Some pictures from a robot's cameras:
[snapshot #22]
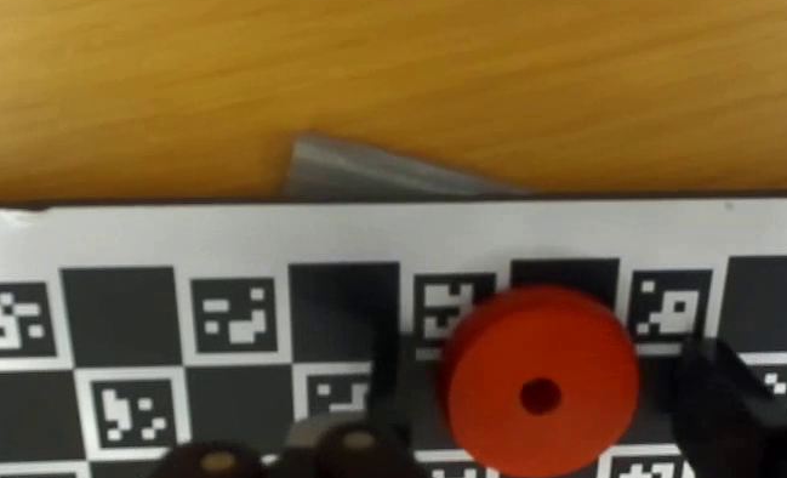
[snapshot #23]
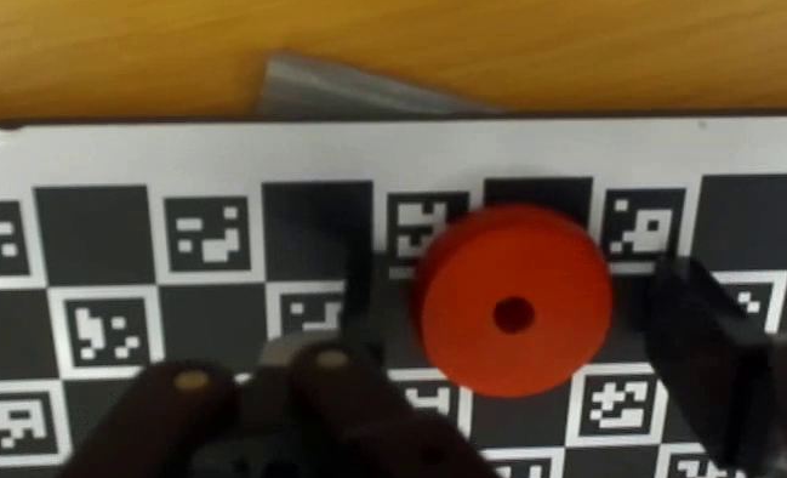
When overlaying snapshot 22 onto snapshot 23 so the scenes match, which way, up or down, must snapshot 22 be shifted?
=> up
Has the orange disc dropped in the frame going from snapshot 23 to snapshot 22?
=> yes
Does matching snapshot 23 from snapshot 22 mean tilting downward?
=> yes
